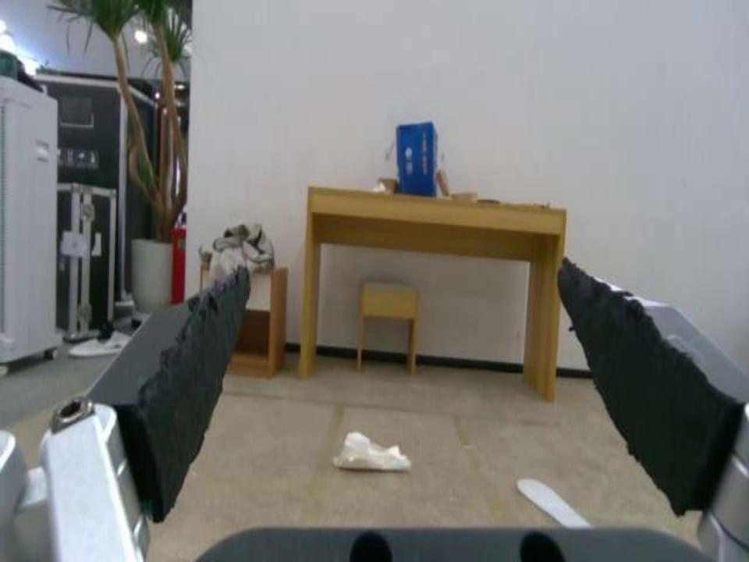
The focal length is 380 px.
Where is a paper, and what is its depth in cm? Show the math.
Pixel: (371, 453)
Endpoints: (341, 450), (403, 454)
Size in the image = √((403 − 341)² + (454 − 450)²) = 62 px
Actual size ≈ 21.3 cm
Depth = focal length × actual size ÷ size in the image = 380 × 21.3 ÷ 62 = 130.5 cm
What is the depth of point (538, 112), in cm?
239.8
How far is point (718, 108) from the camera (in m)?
2.35
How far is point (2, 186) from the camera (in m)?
1.73
